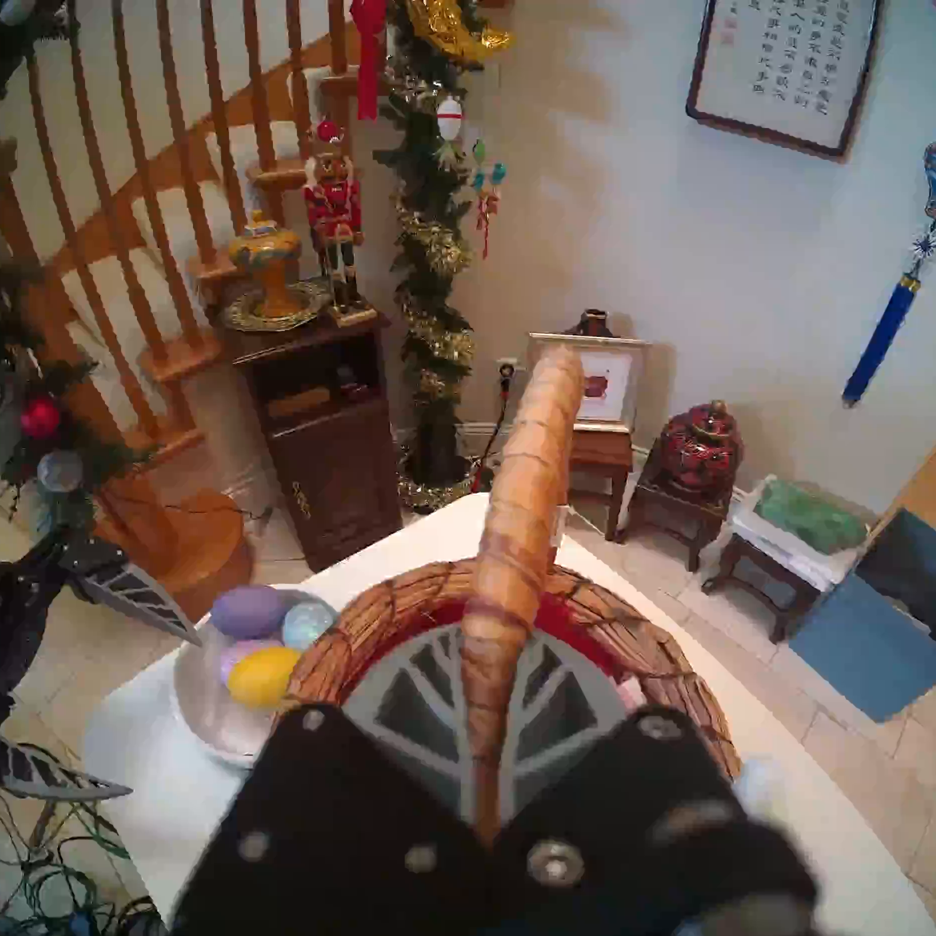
(1) Where, right or left, would the purple egg at pixel (250, 610) be in a top-bottom flipped copy of the picture?
Solution: left
(2) Rotate the picture 90 degrees anticlockwise: which edge, top or bottom, is the purple egg at pixel (250, 610) now closer to?
Solution: bottom
